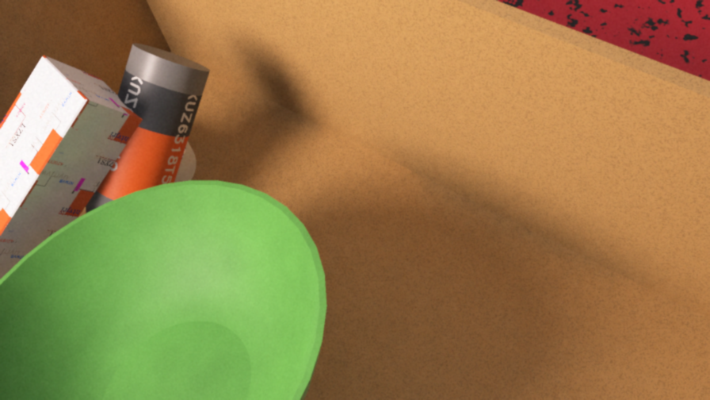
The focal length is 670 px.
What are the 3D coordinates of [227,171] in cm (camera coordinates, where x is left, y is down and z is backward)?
(8.9, -2.0, -46.7)

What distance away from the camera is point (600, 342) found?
1.261 feet

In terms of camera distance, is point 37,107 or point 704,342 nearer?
point 37,107

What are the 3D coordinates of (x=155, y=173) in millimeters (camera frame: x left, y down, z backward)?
(116, -15, -389)

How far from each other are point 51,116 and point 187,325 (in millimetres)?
130

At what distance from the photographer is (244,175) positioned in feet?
1.52

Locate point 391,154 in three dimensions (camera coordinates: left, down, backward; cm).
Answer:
(-2.4, -3.1, -45.1)

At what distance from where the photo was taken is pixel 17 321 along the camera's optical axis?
335 mm

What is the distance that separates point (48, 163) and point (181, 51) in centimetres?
19.6

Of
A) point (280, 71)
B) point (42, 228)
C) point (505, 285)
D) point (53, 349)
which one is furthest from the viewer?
point (280, 71)

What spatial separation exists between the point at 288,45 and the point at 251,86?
8.7 centimetres

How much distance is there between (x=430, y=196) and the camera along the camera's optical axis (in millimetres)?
442

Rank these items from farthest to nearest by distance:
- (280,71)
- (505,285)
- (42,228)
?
1. (280,71)
2. (505,285)
3. (42,228)

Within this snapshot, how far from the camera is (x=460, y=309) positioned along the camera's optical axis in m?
0.40

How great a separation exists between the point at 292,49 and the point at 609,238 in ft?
0.72

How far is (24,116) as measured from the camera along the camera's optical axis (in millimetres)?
359

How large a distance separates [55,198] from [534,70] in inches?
10.18

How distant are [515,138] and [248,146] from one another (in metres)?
0.20

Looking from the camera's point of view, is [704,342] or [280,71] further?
[280,71]

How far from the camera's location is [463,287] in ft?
1.34

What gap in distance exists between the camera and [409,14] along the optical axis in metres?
0.33

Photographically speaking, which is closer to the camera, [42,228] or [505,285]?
[42,228]

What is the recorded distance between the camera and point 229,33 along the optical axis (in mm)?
448
